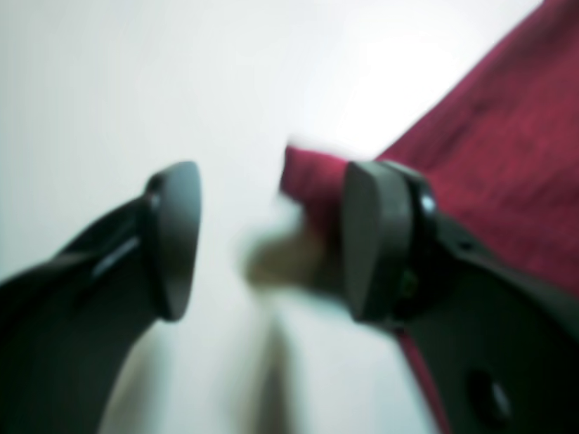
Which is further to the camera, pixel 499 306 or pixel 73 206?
pixel 73 206

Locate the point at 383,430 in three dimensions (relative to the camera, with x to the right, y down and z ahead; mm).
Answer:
(38, 88, 160)

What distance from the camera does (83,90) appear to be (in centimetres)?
21.6

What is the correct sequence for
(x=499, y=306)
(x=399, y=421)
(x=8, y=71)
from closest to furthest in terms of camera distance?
(x=499, y=306) < (x=399, y=421) < (x=8, y=71)

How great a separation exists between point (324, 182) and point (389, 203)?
100 mm

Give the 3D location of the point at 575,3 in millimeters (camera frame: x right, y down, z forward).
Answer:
(148, -111, 198)

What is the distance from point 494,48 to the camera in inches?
7.85

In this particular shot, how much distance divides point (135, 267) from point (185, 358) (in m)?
0.11

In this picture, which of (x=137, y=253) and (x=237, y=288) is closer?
(x=137, y=253)

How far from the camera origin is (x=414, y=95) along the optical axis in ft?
0.65

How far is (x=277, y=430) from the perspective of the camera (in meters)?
0.16

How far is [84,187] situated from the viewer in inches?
7.86

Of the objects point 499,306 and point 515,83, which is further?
point 515,83

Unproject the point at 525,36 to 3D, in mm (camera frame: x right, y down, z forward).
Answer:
(121, -93, 198)

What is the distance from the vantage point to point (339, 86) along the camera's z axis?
0.667 ft

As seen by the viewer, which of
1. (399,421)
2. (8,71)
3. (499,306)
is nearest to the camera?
(499,306)

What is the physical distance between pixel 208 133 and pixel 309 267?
8.9cm

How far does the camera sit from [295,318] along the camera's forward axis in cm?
17.5

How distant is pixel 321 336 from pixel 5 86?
0.23 metres

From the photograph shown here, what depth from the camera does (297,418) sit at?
0.539ft

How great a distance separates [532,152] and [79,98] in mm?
242

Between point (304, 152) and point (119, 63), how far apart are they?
0.12m

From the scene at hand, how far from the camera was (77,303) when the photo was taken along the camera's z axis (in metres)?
0.07
